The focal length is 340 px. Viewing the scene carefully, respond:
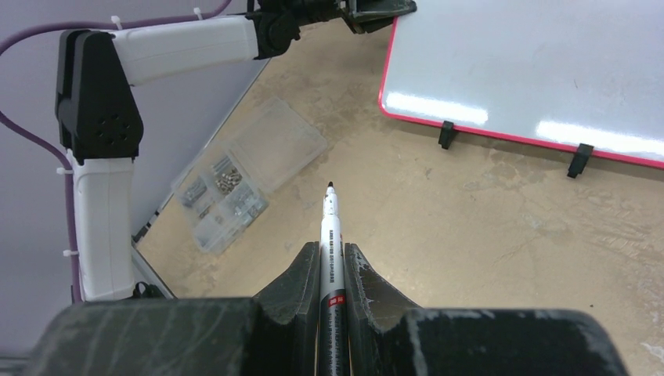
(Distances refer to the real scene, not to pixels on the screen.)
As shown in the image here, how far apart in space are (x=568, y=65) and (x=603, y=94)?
0.046 m

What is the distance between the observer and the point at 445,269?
40.0cm

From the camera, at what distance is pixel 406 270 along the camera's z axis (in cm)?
42.1

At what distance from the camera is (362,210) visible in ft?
1.598

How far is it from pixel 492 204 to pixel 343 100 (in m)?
0.316

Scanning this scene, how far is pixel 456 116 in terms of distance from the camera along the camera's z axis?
1.439 ft

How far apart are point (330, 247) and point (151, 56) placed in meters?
0.354

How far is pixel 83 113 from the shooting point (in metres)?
0.334

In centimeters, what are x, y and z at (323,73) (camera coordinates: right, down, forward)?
(-2.8, -23.2, 66.0)

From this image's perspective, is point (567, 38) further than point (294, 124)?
No

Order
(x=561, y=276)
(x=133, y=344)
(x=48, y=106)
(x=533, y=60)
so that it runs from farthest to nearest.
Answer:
(x=48, y=106)
(x=533, y=60)
(x=561, y=276)
(x=133, y=344)

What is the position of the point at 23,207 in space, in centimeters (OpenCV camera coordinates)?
(-55.3, 2.7, 59.0)

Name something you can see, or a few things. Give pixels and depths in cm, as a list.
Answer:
- marker [330, 224]: 15.5 cm

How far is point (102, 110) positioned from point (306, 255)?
33.9cm

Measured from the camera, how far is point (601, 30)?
13.28 inches

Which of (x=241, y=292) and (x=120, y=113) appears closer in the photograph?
(x=120, y=113)

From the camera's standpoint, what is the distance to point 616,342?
0.305m

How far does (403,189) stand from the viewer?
47.1cm
